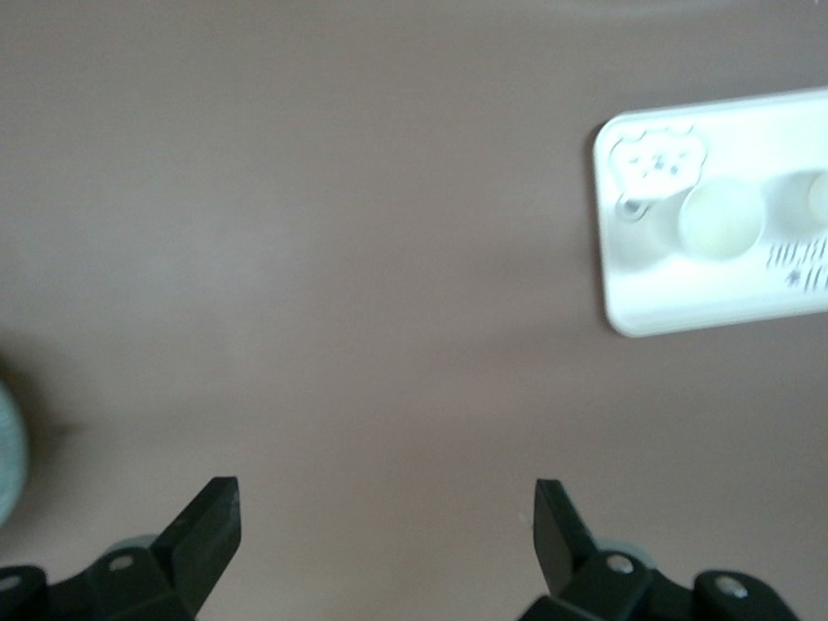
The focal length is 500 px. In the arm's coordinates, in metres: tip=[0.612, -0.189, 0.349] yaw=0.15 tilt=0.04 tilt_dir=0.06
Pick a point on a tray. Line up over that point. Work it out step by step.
Tray: pixel (622, 278)
Spot straight below the gripper: (393, 345)
Error right in the image ≈ 0.239 m
Error up in the image ≈ 0.063 m
Image right, in the arm's axes = (cos(yaw), sin(yaw)) = (cos(0.15), sin(0.15)) = (0.989, 0.149)
Image up, in the arm's axes = (-sin(yaw), cos(yaw)) = (-0.149, 0.989)
Move = error right × image right + error up × image up = 0.239 × (0.989, 0.149) + 0.063 × (-0.149, 0.989) = (0.227, 0.098) m
Goal = tip + move = (0.612, -0.189) + (0.227, 0.098) = (0.839, -0.091) m
Distance to move = √(0.227² + 0.098²) = 0.247 m
Lined up to begin with (within 0.02 m)? 0.247 ≥ 0.02, so no
